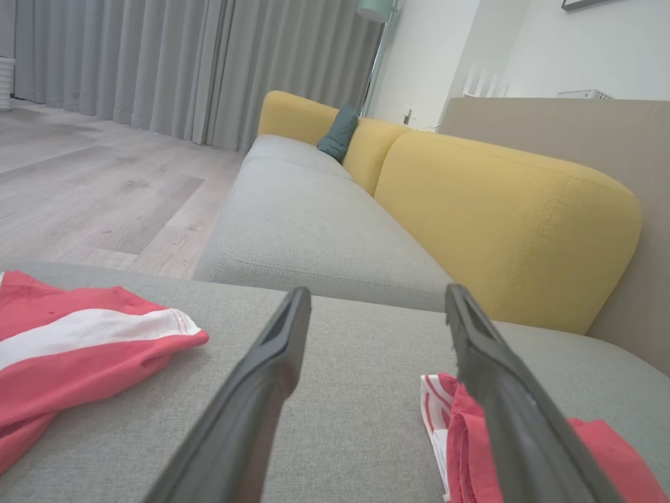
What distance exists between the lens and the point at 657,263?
0.67 metres

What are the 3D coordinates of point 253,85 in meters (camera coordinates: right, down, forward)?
(-0.775, -1.601, 3.449)

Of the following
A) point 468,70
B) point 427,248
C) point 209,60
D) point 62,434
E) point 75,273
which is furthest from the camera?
point 209,60

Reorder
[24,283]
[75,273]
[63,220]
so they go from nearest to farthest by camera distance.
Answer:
1. [24,283]
2. [75,273]
3. [63,220]

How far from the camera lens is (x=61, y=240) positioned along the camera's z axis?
119.5cm

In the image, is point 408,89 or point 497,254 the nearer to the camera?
point 497,254

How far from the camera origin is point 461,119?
165.8cm

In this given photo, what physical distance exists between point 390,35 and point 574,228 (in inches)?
124.30

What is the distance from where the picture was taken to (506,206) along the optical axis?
0.73m

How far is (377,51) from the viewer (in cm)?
348.0

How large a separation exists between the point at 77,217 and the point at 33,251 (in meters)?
0.31

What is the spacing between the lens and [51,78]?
3.15 metres

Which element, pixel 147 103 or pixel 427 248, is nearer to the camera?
pixel 427 248

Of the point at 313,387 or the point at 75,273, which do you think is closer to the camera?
the point at 313,387

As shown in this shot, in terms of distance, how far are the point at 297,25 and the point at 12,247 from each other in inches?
123.48

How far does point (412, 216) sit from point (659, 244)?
0.71m

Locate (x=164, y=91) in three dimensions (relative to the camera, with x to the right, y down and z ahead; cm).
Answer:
(-155.2, -146.6, 333.0)

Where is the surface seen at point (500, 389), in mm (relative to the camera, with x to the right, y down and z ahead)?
(34, 29, 66)

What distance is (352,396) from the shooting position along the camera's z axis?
30.7 cm

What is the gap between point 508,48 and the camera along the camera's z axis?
174.7 centimetres

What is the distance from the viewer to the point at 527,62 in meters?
1.63

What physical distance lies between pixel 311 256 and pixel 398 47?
283.4 centimetres

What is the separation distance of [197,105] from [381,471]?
3732mm
